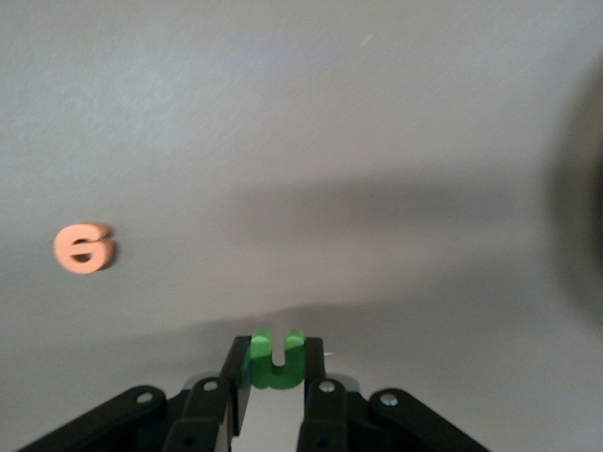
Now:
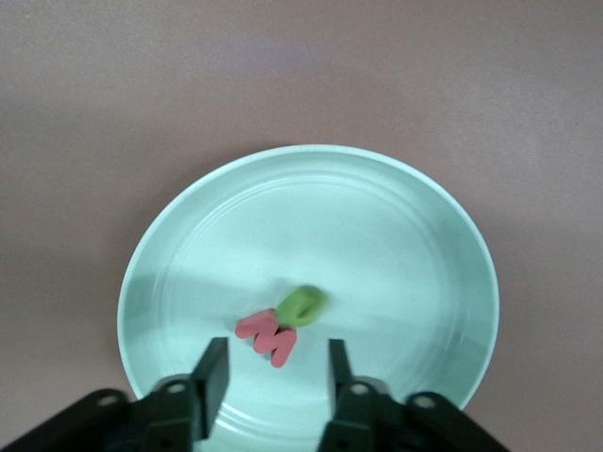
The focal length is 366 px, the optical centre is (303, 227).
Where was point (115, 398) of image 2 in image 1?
on the gripper
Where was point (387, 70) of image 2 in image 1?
out of view
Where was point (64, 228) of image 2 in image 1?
[499, 174]
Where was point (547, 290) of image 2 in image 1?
out of view
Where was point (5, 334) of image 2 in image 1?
[458, 309]
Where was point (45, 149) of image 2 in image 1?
[469, 98]
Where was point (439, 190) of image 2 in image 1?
out of view
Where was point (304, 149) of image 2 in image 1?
out of view
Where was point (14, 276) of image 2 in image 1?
[459, 243]
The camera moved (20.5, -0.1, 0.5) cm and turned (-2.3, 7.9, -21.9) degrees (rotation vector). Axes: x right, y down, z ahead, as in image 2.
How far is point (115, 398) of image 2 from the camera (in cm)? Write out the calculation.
In image 1: it moves with the camera, so can't triangulate
Depth by eye ≈ 10.9 cm
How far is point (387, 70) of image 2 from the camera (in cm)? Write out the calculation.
In image 1: out of view, so can't triangulate
Depth by eye ≈ 18.3 cm
